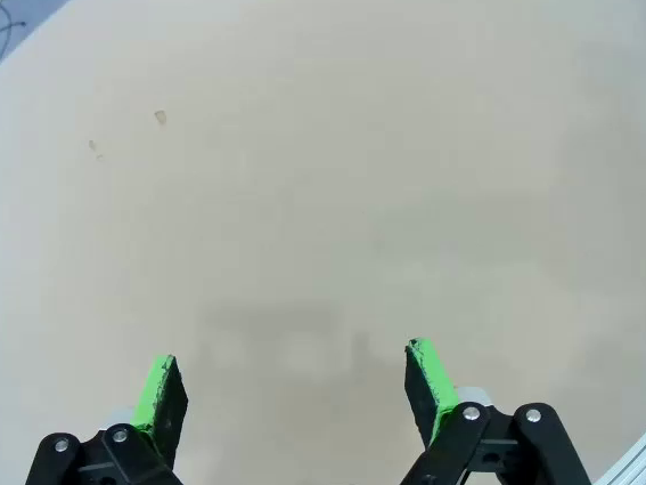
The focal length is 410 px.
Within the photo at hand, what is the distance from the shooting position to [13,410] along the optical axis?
0.253 m

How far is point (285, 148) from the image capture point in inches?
10.50

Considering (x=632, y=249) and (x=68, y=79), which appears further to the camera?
(x=68, y=79)

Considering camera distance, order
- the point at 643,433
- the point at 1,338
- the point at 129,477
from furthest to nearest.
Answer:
the point at 1,338 > the point at 643,433 > the point at 129,477

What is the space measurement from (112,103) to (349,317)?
0.790ft

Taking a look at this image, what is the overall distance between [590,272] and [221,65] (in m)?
0.300

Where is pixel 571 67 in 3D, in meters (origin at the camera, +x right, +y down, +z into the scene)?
(0.194, -0.139, 0.263)

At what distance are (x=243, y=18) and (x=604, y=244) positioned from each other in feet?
1.029

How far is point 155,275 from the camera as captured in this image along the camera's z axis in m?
0.261

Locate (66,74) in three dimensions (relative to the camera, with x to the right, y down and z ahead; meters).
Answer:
(-0.221, -0.148, 0.290)

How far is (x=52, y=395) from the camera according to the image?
0.253 metres

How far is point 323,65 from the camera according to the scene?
27.3cm

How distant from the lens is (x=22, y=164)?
281 mm

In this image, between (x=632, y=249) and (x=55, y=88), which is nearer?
(x=632, y=249)

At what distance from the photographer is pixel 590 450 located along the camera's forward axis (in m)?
0.222

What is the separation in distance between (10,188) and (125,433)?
0.302m

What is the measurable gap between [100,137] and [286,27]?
0.535 ft

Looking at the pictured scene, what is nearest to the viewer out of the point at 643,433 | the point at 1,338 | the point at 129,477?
the point at 129,477

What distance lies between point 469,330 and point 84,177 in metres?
0.294

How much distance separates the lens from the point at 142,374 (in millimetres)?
252

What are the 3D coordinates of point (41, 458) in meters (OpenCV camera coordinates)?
(-0.071, 0.053, 0.076)

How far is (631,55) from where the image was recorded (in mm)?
263
